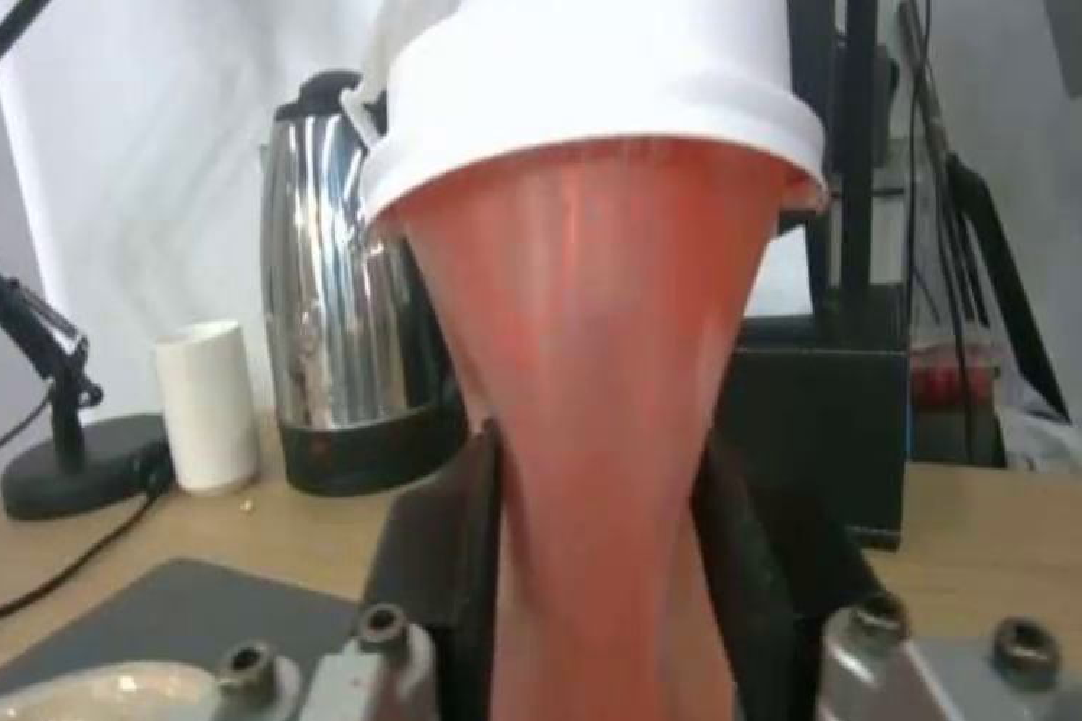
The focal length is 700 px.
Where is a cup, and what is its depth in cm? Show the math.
Location: (204, 370)
Endpoints: (163, 415), (251, 401)
Size in pixels = √((251 − 163)² + (415 − 401)²) = 89 px
Real size ≈ 6.8 cm
Distance = focal length × real size / size in pixels = 700 × 6.8 / 89 = 53.5 cm
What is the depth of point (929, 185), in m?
2.236
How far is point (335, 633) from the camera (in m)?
0.384
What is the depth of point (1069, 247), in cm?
219.7
